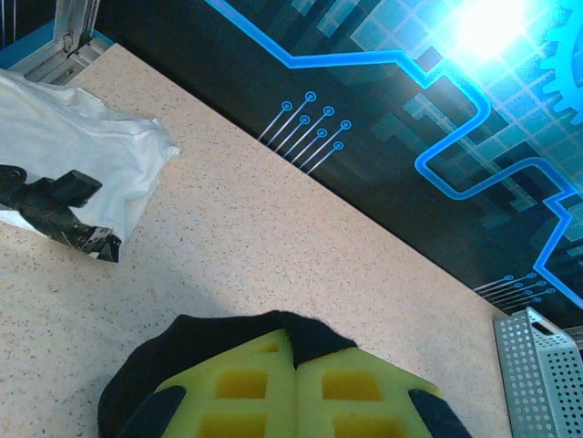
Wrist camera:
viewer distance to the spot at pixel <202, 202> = 49.6 cm.
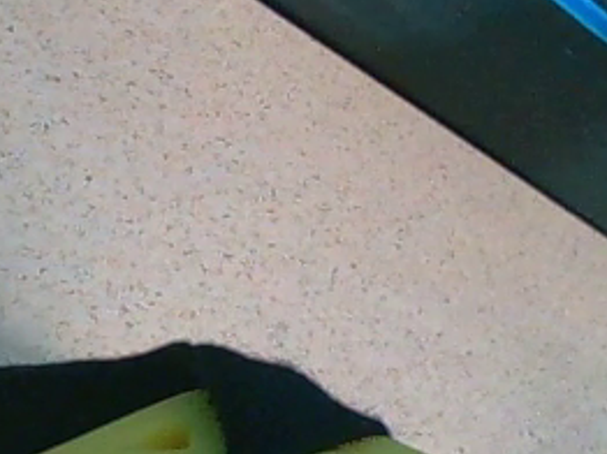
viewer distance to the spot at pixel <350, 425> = 8.3 cm.
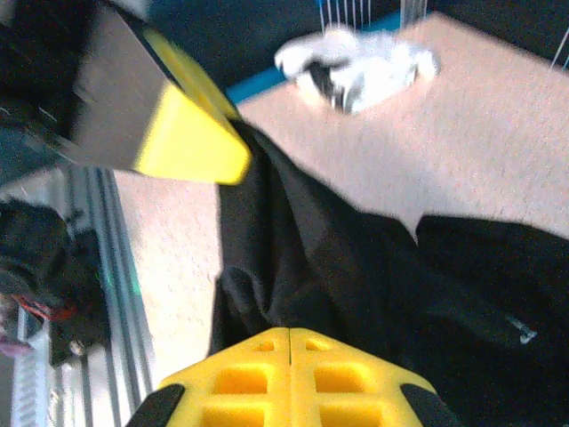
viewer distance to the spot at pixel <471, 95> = 53.9 cm.
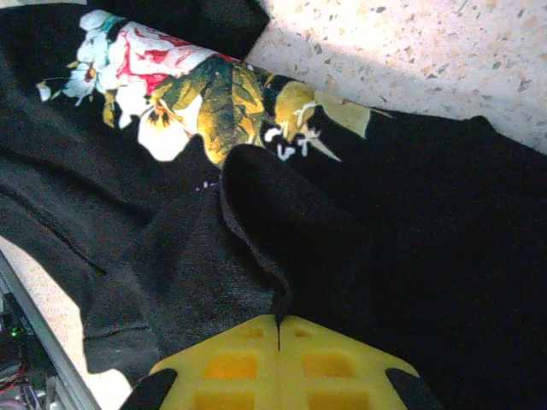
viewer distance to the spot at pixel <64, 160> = 18.4 cm.
